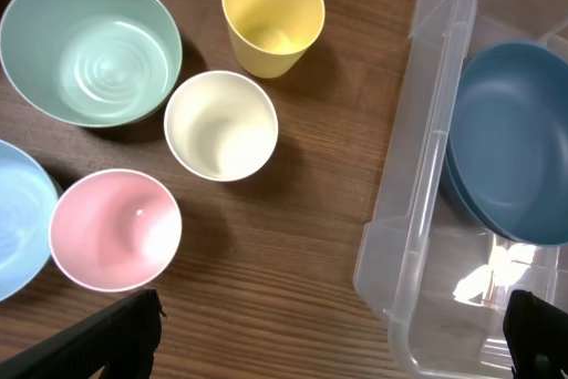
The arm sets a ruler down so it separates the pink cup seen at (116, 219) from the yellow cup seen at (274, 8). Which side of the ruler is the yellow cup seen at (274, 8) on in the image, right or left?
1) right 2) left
1) right
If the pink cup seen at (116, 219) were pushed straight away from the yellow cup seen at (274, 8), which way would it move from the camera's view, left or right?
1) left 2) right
1) left
